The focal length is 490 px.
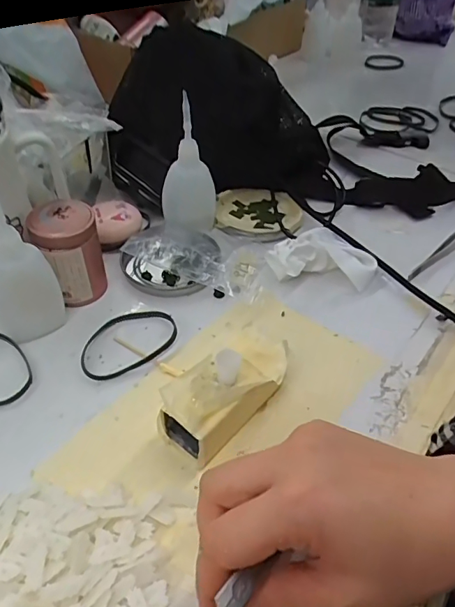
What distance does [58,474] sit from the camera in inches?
10.48

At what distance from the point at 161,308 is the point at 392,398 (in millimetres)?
172

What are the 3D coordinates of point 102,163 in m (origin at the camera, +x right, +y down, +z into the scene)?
(-0.113, -0.127, 0.442)

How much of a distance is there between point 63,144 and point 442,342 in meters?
0.337

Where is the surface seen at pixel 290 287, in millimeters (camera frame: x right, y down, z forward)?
(49, -13, 381)

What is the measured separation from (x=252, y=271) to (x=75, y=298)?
0.135m

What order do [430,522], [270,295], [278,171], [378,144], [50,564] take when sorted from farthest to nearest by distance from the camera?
[378,144], [278,171], [270,295], [50,564], [430,522]

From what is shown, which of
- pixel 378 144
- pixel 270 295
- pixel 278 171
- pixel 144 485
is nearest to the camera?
pixel 144 485

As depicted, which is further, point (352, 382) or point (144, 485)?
point (352, 382)

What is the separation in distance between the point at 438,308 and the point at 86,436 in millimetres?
261

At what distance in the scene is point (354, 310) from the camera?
36.5 centimetres

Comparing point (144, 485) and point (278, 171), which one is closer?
point (144, 485)

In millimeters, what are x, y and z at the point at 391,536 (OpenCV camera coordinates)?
(63, 89, 186)

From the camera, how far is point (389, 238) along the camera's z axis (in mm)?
446

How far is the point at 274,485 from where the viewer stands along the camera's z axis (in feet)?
0.651

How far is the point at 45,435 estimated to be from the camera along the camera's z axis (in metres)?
0.285

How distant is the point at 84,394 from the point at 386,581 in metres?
0.198

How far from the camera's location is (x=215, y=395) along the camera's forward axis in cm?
26.7

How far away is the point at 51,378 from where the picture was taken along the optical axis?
1.023 feet

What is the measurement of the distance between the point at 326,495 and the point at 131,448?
5.24 inches

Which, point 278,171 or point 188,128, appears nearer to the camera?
point 188,128

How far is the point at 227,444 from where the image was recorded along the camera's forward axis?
28.0 centimetres

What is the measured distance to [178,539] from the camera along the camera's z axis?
0.244m
